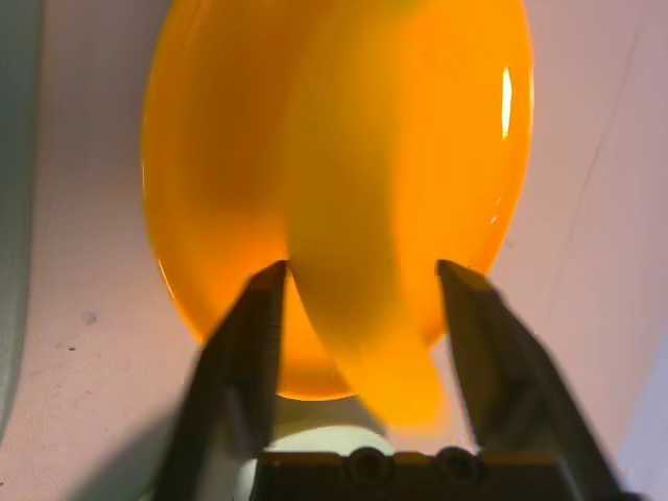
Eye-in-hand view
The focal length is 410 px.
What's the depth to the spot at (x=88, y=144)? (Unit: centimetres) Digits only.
11.3
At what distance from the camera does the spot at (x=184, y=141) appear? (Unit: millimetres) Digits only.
116
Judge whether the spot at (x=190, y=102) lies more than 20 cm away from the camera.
no
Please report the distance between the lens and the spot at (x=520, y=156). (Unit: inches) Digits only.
8.9
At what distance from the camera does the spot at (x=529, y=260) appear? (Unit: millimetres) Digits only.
288
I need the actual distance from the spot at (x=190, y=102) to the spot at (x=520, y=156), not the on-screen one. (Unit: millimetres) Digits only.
183
